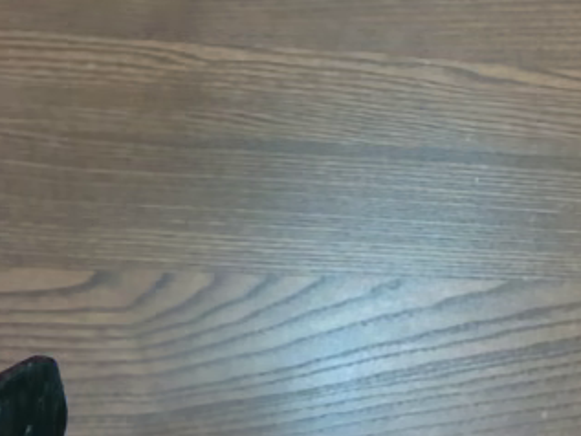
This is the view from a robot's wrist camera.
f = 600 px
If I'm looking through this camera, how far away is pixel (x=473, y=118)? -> roughly 40.9 cm
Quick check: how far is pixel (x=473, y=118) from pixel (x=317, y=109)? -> roughly 11.1 cm
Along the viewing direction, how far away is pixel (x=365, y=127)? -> roughly 40.4 cm
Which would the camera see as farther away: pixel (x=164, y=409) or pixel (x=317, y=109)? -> pixel (x=317, y=109)
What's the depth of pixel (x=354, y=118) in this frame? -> roughly 40.6 cm
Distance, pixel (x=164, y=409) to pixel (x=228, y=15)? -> roughly 26.4 cm
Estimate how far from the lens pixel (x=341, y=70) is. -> roughly 41.6 cm
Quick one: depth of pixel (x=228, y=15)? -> roughly 42.7 cm
